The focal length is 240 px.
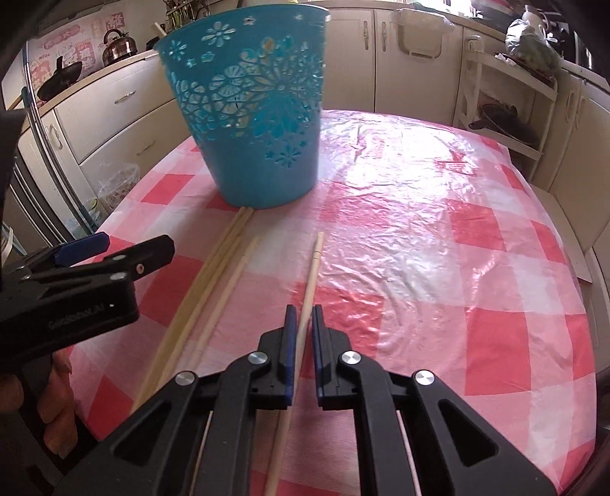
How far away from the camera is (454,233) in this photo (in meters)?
0.163

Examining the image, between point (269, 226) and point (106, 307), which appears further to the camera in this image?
point (269, 226)

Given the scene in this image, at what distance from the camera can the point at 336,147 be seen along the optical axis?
0.260 metres

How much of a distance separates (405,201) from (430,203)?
2.5 centimetres

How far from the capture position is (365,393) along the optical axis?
0.060m

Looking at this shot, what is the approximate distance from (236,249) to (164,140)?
1.372 meters

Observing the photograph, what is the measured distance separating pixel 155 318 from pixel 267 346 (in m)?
0.100

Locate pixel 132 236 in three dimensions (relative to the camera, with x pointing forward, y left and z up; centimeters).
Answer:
(19.3, 17.8, 1.9)

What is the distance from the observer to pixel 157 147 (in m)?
1.045

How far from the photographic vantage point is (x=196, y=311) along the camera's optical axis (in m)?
0.138

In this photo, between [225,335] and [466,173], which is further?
[466,173]

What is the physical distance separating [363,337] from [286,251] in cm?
8.0

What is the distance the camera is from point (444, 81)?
0.648m

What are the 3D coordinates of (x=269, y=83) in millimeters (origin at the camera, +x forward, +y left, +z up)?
(113, 22, 105)

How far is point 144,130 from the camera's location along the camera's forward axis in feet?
3.013

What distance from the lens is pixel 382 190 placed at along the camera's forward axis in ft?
0.664

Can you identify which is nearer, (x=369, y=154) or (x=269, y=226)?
(x=269, y=226)
